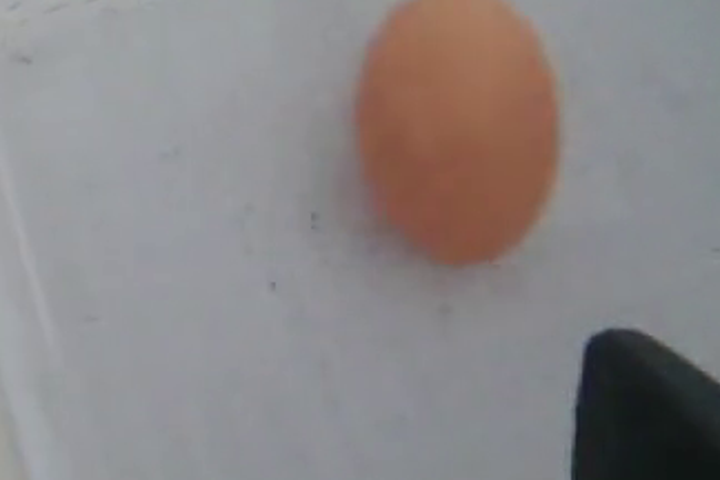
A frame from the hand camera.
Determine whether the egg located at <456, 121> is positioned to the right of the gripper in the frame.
yes
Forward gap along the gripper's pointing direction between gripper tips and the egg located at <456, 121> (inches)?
4.0 in
